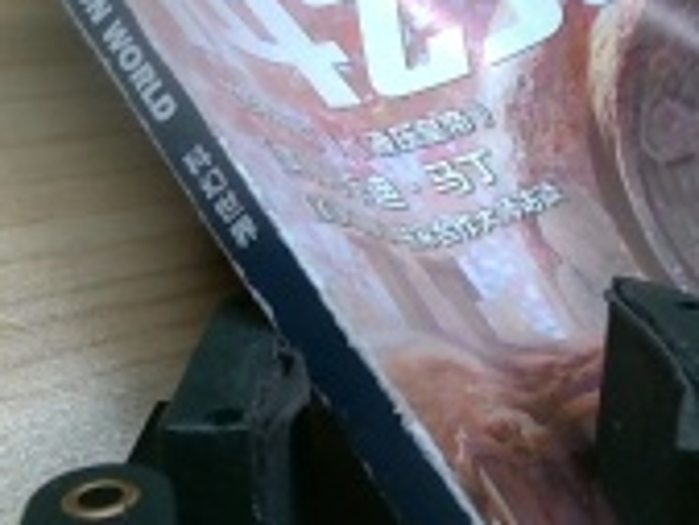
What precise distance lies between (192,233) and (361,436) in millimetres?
55

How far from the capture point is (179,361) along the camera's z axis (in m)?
0.113

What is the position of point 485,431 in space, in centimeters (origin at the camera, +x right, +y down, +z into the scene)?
(1.5, 1.8, 9.5)

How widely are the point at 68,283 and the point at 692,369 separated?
77mm

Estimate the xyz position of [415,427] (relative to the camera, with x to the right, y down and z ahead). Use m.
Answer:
(0.006, 0.014, 0.078)

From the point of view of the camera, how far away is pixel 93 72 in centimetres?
14.0

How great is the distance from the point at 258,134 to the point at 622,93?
0.220ft

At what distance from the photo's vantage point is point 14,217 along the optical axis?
12.0cm

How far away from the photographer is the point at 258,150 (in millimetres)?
94

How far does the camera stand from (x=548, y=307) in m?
0.111

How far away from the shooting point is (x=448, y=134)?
0.129 meters

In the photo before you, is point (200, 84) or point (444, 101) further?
point (444, 101)

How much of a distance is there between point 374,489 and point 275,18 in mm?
70

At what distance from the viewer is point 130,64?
0.294 feet

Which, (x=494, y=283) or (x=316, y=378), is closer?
(x=316, y=378)

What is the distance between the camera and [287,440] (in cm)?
8.3

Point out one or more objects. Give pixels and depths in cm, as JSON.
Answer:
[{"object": "magazine", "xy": [465, 179], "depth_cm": 12.4}]

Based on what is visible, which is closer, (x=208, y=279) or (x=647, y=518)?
(x=647, y=518)
